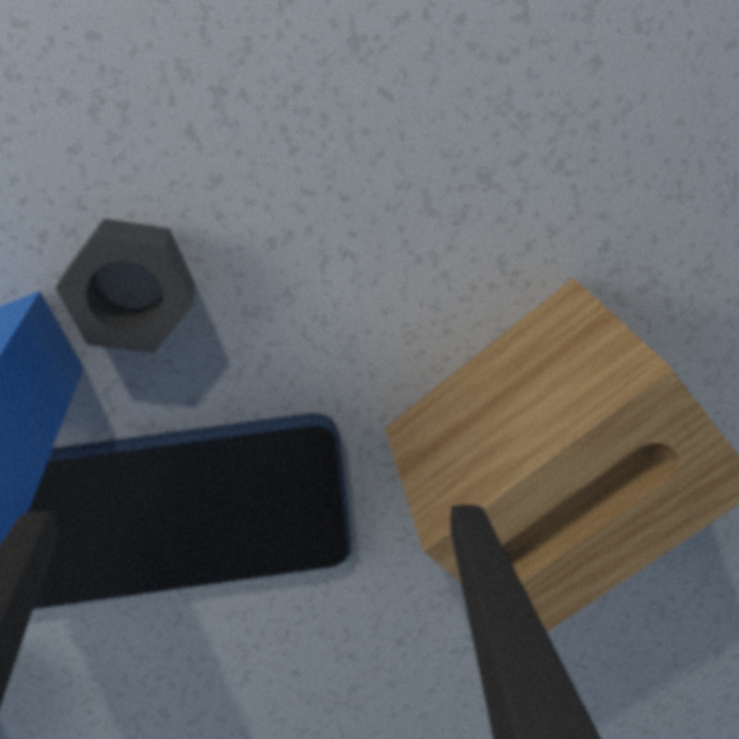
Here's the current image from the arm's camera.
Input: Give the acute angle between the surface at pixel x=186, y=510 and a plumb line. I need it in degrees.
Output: 90°
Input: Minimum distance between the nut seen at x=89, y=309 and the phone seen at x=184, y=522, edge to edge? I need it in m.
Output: 0.043 meters
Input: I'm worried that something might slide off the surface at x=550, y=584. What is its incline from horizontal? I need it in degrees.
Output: 0°
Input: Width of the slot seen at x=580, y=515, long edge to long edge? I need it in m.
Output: 0.018 meters
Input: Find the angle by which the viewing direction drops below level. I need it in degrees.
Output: 61°
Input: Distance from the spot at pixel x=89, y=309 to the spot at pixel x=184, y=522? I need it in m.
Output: 0.102 meters
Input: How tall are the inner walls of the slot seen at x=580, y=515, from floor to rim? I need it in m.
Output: 0.013 meters
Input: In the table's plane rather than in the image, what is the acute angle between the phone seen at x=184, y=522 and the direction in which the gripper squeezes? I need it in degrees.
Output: 6°
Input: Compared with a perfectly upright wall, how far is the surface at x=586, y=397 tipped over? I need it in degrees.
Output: 0°
